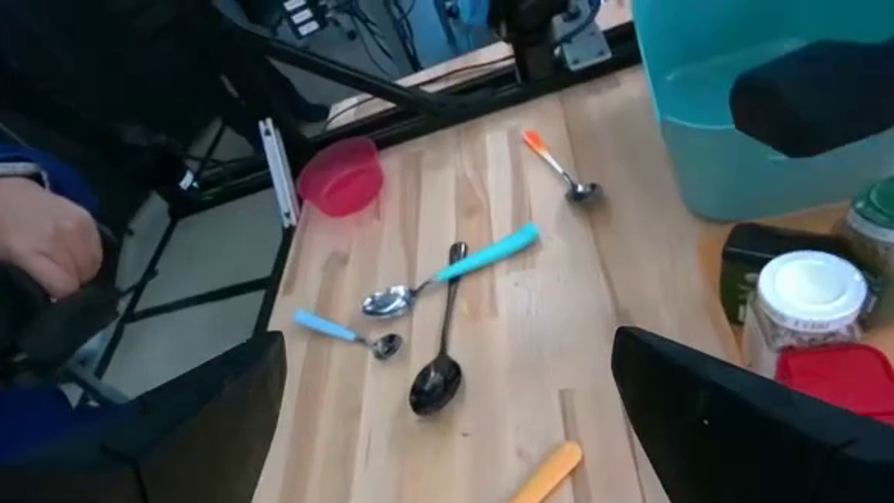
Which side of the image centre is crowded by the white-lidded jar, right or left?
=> Right.
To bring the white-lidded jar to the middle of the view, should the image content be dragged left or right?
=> Left.
